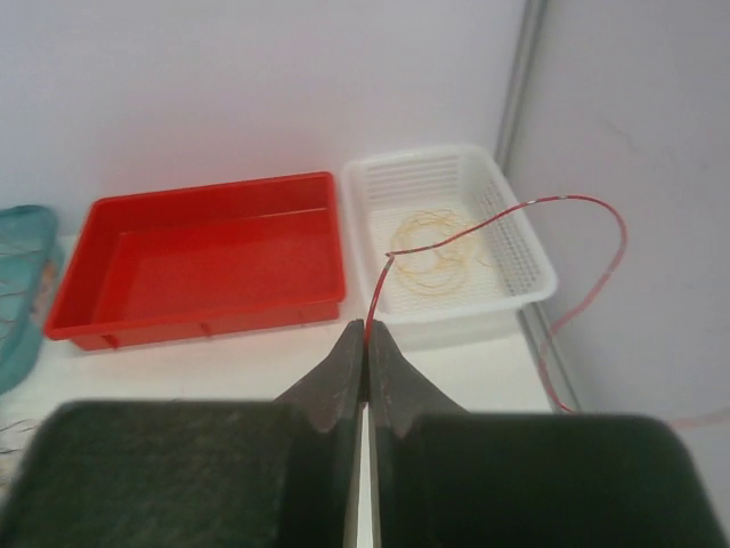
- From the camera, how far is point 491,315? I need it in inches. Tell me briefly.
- Point 491,315 is at a depth of 27.1 in.
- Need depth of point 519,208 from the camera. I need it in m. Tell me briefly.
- From where the picture was taken, point 519,208 is about 0.710 m away.
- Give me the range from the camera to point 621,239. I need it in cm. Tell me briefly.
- In this image, the depth of point 621,239 is roughly 53.5 cm.
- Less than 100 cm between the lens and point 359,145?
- yes
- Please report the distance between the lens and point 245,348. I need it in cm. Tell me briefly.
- Point 245,348 lies at roughly 68.3 cm from the camera.
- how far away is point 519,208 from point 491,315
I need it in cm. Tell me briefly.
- distance from point 491,315 to point 519,208 is roughly 17.8 cm
